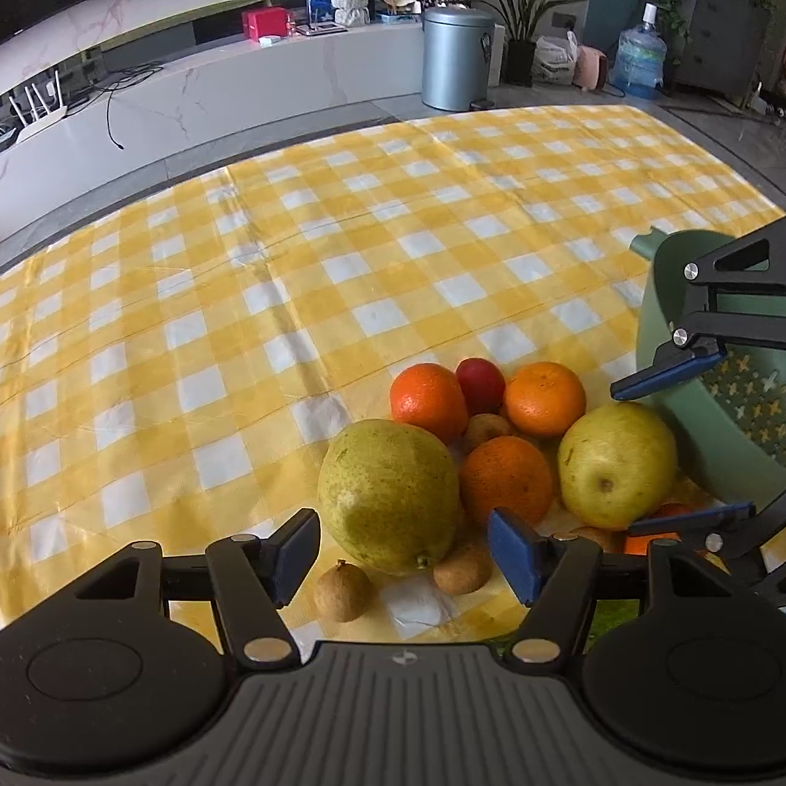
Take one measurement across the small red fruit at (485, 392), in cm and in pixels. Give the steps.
Real size ≈ 3.2 cm
Endpoints: (473, 357), (492, 413)
Apparent size = √((492 − 473)² + (413 − 357)²) = 59 px
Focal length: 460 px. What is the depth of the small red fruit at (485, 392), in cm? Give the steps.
Distance = focal length × real size / apparent size = 460 × 3.2 / 59 = 24.9 cm
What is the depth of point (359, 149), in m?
0.43
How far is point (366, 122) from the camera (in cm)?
134.6
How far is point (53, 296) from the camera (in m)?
0.32
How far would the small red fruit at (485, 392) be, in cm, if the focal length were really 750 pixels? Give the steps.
Distance = focal length × real size / apparent size = 750 × 3.2 / 59 = 40.7 cm
